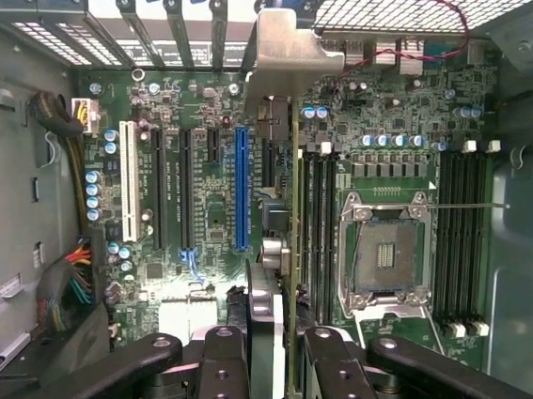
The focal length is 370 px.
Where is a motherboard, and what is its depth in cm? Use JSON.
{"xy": [187, 176], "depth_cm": 27.1}
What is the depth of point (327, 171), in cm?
28.4
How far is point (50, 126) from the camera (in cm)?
20.7
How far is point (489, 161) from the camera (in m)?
0.296
